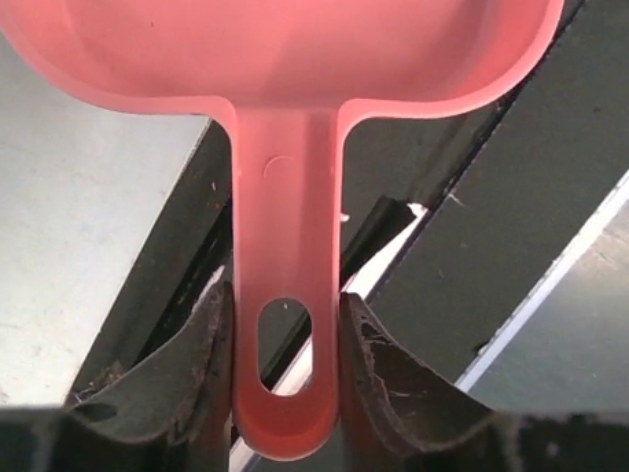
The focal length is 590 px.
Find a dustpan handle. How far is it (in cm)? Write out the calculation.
Pixel: (284, 140)
Endpoints: (284, 110), (284, 458)
Apparent size = 458 − 110 = 348 px
Actual size ≈ 7.8 cm
Distance from the camera = focal length × actual size ÷ apparent size = 590 × 7.8 ÷ 348 = 13.2 cm
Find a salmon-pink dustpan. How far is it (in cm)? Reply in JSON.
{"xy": [293, 17], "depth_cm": 15.7}
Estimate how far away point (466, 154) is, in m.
0.22
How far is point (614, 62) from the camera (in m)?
0.21
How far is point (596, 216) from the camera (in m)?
0.23
